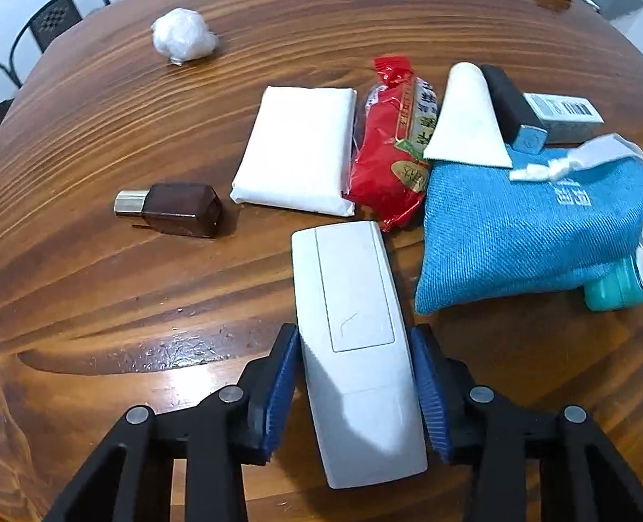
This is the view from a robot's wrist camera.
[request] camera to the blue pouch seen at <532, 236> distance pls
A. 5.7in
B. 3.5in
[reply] B.
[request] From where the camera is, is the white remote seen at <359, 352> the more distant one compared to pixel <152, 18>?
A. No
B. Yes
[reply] A.
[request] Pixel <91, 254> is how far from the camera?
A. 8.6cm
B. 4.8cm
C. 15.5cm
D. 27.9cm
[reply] C.
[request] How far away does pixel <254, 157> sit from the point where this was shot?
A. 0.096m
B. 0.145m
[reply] B.
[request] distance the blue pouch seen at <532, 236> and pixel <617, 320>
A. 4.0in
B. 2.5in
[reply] A.
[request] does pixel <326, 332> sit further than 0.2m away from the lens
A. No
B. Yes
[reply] A.
